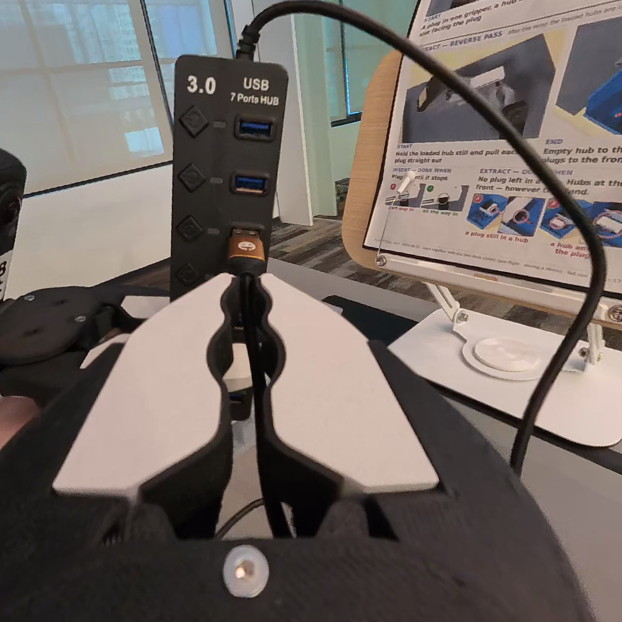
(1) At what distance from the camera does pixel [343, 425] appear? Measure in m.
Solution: 0.077 m, roughly.
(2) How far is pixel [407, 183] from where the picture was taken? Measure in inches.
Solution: 16.2 in, roughly.
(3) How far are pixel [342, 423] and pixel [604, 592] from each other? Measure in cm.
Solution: They're about 31.1 cm apart.
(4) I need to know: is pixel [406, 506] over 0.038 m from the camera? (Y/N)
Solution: Y.
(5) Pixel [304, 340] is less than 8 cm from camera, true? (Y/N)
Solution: N.
